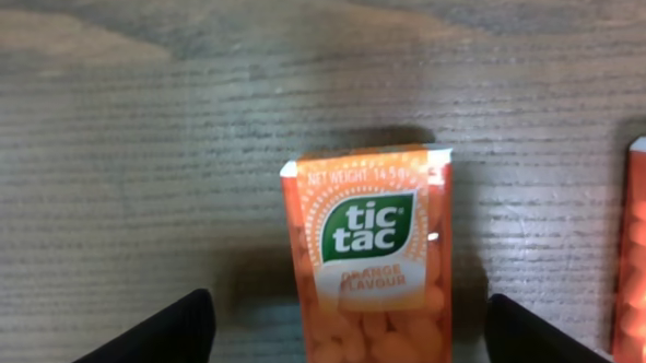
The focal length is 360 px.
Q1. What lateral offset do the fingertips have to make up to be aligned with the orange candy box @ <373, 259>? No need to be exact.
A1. right by 7 millimetres

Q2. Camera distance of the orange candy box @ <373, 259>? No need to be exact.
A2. 79 millimetres

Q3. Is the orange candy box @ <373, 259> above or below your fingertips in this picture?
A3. above

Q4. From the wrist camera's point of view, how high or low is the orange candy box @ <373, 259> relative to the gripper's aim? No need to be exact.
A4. up by 24 millimetres

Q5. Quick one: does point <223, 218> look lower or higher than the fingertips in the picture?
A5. higher

